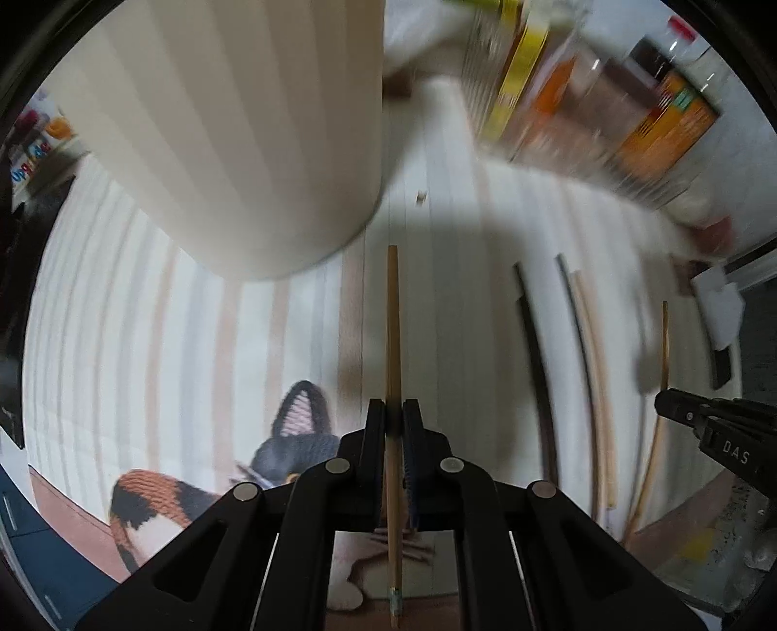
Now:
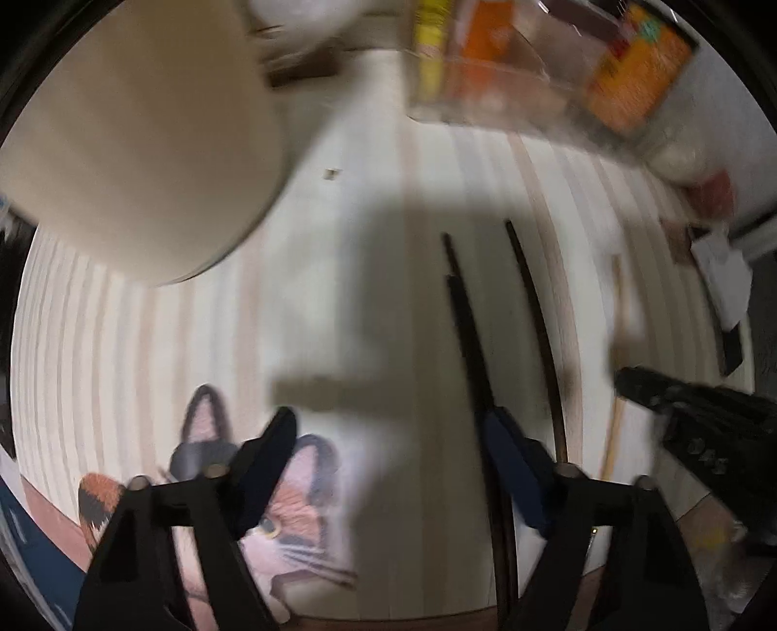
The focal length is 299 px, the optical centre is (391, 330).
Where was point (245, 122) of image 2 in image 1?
[368, 143]
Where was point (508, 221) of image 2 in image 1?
[558, 252]
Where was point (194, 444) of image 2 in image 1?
[286, 439]
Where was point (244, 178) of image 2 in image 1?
[357, 193]
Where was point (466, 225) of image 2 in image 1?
[529, 254]
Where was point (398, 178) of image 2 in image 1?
[476, 209]
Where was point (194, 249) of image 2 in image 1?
[300, 252]
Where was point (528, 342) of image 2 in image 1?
[572, 352]
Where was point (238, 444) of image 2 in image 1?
[337, 437]
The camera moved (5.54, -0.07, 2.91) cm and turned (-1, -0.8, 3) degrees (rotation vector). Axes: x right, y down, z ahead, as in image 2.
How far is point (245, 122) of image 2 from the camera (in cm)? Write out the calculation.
Match in image 1: (368, 143)
Lens distortion: too large to triangulate
Depth by eye ≈ 10.7 cm
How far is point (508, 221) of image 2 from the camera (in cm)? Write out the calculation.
Match in image 1: (558, 252)
Lens distortion: too large to triangulate
Depth by eye ≈ 16.2 cm
